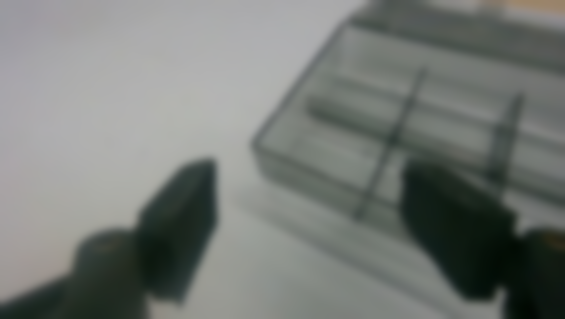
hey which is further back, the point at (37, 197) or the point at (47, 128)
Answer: point at (47, 128)
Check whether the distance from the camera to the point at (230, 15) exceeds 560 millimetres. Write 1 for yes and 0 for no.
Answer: 0
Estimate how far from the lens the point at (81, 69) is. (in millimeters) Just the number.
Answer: 278
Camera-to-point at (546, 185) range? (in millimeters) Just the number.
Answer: 155
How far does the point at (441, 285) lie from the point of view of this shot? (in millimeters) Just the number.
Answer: 151
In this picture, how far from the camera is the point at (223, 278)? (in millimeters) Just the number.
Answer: 161
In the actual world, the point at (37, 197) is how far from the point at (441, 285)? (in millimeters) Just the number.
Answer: 253
